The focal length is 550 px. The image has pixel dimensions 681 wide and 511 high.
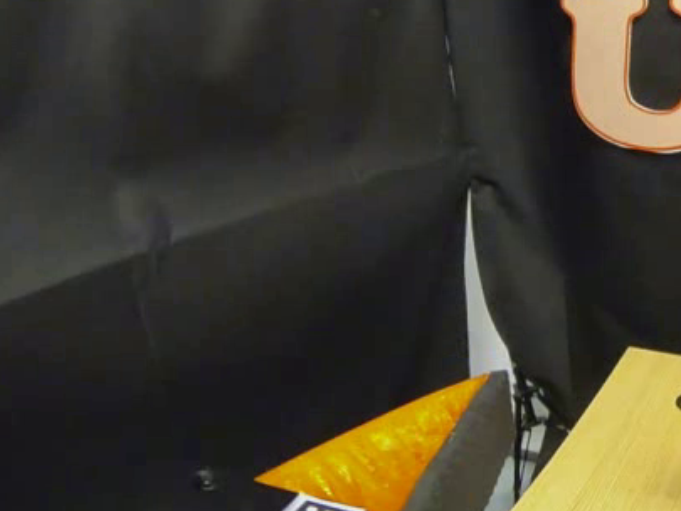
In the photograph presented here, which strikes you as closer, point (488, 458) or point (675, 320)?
point (488, 458)

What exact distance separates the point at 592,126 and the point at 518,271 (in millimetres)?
398

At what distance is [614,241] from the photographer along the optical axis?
2.924ft

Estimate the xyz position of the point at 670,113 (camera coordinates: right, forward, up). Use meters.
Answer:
(0.511, 0.699, 0.255)

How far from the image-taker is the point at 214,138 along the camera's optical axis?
25.38 inches

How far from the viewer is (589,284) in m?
1.017

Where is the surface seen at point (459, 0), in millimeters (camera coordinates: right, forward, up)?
(189, 902, 541)

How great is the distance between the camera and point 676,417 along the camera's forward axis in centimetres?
64.0

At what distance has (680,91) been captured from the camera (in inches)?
26.42

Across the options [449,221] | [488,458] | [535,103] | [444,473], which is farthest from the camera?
[449,221]

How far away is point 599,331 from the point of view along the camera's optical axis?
3.467ft

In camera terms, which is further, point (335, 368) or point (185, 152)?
point (335, 368)

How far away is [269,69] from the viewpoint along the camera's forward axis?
685mm

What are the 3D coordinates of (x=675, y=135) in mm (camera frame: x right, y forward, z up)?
(524, 709, 216)

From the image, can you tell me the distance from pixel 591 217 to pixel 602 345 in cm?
35.7

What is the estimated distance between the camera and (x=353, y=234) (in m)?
0.828

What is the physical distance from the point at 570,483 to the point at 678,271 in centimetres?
49.3

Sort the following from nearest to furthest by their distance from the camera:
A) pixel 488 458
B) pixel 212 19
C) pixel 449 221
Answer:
pixel 488 458 → pixel 212 19 → pixel 449 221

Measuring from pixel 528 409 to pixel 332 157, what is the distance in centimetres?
90.7

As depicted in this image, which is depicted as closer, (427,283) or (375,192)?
(375,192)

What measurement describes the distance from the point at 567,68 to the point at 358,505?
36.66 inches

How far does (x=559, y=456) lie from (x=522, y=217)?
577 millimetres

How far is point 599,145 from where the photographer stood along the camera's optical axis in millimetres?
833
